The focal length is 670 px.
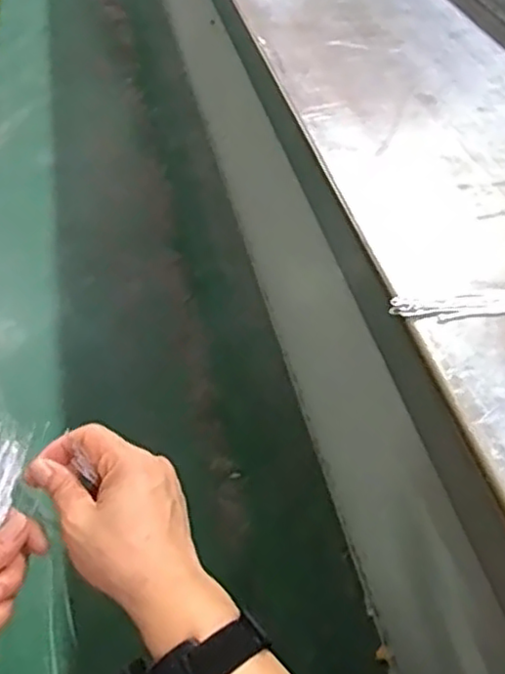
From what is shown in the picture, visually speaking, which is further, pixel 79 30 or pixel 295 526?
pixel 79 30

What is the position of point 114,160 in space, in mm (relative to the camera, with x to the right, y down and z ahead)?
(-315, -404, 1522)

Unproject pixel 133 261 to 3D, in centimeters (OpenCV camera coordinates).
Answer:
(-23.6, -15.3, 134.6)

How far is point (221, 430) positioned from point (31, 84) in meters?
1.185

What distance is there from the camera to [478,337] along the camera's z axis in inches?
13.84

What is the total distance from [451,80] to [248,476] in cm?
67.9

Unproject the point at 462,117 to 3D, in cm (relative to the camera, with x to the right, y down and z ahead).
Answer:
(16.5, -17.2, 50.2)

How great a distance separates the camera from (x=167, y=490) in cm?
44.9

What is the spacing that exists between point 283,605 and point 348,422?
269 millimetres

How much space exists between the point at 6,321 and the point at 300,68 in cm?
88.8

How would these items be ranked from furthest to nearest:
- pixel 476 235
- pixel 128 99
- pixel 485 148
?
1. pixel 128 99
2. pixel 485 148
3. pixel 476 235

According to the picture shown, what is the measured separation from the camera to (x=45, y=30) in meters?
1.982

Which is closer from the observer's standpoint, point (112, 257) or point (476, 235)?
point (476, 235)

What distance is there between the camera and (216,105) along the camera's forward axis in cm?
167.5

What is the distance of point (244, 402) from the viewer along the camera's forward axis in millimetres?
1129

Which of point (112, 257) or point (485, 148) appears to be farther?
point (112, 257)

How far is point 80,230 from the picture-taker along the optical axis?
4.601 ft

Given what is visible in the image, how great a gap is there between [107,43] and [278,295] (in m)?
1.140

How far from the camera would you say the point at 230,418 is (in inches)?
43.87

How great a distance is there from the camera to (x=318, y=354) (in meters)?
1.152

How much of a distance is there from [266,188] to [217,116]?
326 mm

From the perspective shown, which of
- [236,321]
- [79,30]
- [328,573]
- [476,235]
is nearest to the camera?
[476,235]

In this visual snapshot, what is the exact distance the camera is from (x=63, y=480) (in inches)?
18.31
